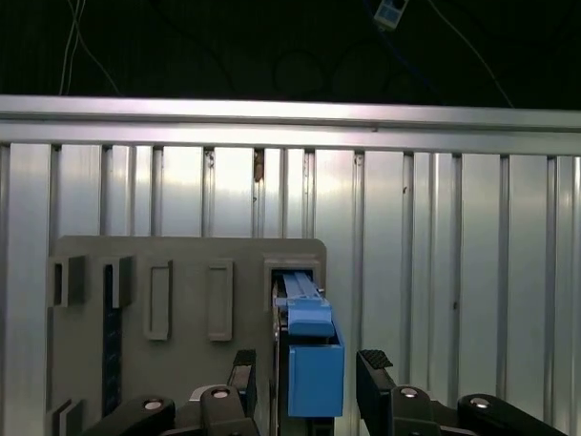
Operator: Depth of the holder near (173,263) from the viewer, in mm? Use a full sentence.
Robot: The depth of the holder near (173,263) is 286 mm.
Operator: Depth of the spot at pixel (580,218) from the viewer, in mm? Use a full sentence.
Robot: The camera is separated from the spot at pixel (580,218) by 314 mm.
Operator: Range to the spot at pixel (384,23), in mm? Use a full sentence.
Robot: The spot at pixel (384,23) appears at a camera distance of 1140 mm.
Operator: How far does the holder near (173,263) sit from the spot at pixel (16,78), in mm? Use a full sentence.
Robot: The holder near (173,263) lies at a distance from the spot at pixel (16,78) of about 1186 mm.
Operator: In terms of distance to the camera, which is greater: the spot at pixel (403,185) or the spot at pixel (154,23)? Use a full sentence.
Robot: In terms of distance to the camera, between the spot at pixel (403,185) and the spot at pixel (154,23) the larger belongs to the spot at pixel (154,23).
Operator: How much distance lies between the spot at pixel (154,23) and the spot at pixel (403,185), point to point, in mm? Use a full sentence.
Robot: The spot at pixel (154,23) and the spot at pixel (403,185) are 1102 mm apart.
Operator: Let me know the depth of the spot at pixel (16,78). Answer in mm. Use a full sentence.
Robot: The depth at the spot at pixel (16,78) is 1106 mm.
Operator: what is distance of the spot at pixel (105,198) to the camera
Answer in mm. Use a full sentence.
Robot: Judging by eye, the spot at pixel (105,198) is 295 mm from the camera.
